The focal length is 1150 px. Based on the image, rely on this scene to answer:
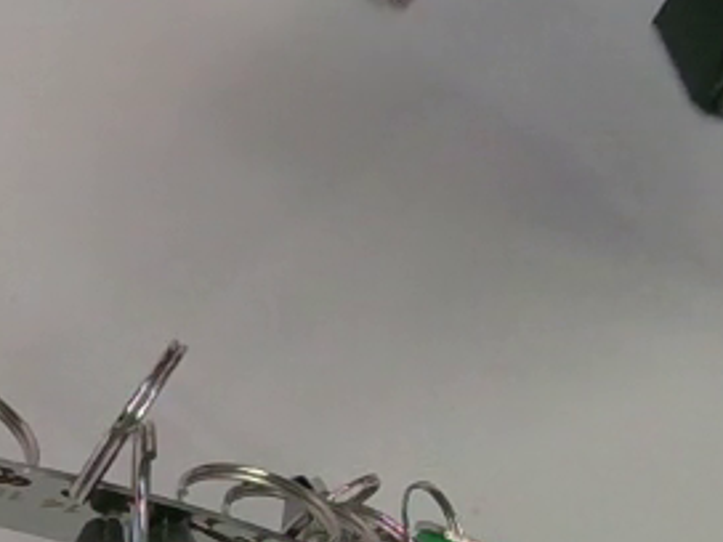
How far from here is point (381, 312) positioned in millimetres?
357

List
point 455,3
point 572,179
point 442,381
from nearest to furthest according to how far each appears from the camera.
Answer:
point 442,381 < point 572,179 < point 455,3

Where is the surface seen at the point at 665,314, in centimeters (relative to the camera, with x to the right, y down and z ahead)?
(8.1, 1.3, 33.5)

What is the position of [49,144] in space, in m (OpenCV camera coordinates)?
(-0.122, -0.049, 0.441)

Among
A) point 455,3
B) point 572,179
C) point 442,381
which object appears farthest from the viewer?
point 455,3

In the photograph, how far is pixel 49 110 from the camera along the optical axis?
0.45m

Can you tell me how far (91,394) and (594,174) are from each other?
0.558ft

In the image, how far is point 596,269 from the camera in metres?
0.35

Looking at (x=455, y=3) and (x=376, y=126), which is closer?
(x=376, y=126)

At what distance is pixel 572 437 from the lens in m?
0.32

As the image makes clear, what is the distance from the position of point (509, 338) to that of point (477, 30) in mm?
129

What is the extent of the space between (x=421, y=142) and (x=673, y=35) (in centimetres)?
20.7

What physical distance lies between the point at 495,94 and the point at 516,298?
0.273 feet

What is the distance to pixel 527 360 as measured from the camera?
13.23 inches

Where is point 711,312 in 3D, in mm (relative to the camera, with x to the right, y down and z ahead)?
(93, 12, 333)

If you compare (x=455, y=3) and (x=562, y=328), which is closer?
(x=562, y=328)

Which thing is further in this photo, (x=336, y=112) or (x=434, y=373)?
(x=336, y=112)

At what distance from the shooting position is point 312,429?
1.106 ft

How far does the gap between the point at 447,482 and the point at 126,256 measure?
147mm

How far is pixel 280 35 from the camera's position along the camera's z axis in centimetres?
44.6

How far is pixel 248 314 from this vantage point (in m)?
0.37

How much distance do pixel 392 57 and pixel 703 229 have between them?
0.426 ft

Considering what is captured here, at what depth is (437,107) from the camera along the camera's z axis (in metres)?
0.40
